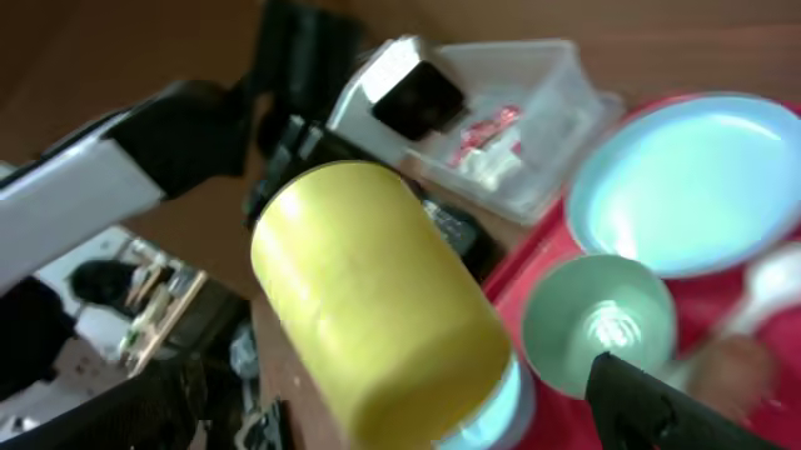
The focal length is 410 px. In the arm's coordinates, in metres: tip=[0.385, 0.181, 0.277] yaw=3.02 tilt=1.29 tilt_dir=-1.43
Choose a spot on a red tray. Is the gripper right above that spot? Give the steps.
Red tray: pixel (707, 294)
Spot straight below the gripper: below the picture
Offset right in the picture ≈ 0.061 m
Offset up in the picture ≈ 0.134 m
Picture right, in the arm's axes = (cos(yaw), sin(yaw)) = (cos(3.02), sin(3.02)) = (-0.993, 0.121)
Picture up, in the arm's axes = (-sin(yaw), cos(yaw)) = (-0.121, -0.993)
Move = offset right · picture right + offset up · picture up = 0.061 · (-0.993, 0.121) + 0.134 · (-0.121, -0.993) = (-0.077, -0.126) m
New position = tip + move = (0.385, 0.181) + (-0.077, -0.126) = (0.308, 0.055) m
Distance to move = √((-0.077)² + (-0.126)²) = 0.148 m
Lined up (within 0.02 m)? 0.148 ≥ 0.02, so no
